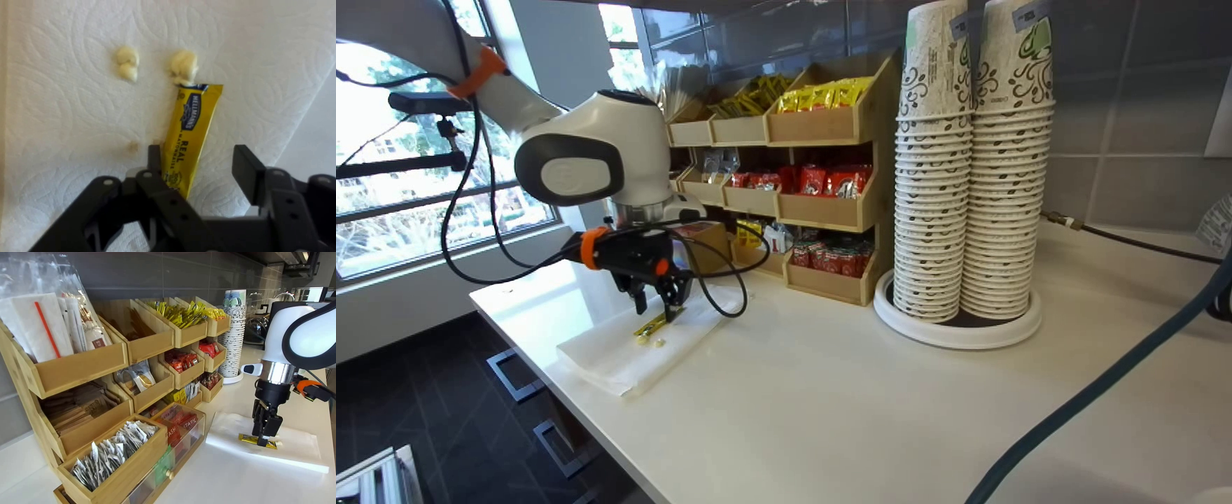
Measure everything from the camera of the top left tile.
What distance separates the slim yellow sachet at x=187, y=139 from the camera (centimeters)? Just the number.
15.6
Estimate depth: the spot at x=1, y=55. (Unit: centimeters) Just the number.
12.3
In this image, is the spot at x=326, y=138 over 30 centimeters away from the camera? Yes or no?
No.
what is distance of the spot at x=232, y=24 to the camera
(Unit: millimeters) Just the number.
134
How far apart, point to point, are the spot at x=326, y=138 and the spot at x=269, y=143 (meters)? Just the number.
0.065
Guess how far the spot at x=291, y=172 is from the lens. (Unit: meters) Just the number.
0.215
